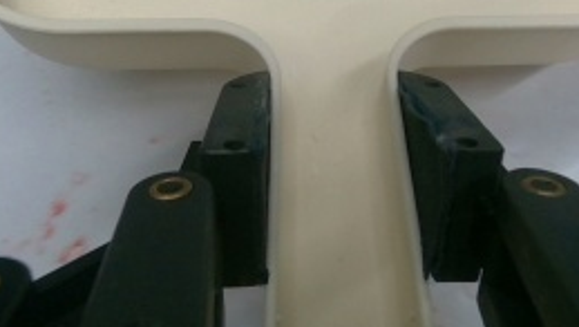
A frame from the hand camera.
**What's the distance from my viewpoint to the surface at column 454, row 135 in inches? Return JSON.**
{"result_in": 3.0}

**What's the range from the camera to the surface at column 349, row 151 in inches? Return JSON.**
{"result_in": 4.2}

**I'd like to know which is nearer the camera: the surface at column 50, row 245 or the surface at column 226, row 90. Return JSON.**
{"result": "surface at column 226, row 90"}

**Can you measure the surface at column 255, row 260 to the surface at column 50, row 245 in inches? Return JSON.**
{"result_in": 3.4}

**how much deeper in the frame is the surface at column 361, row 7 than the surface at column 255, row 260
[inches] Return JSON.**
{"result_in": 1.6}

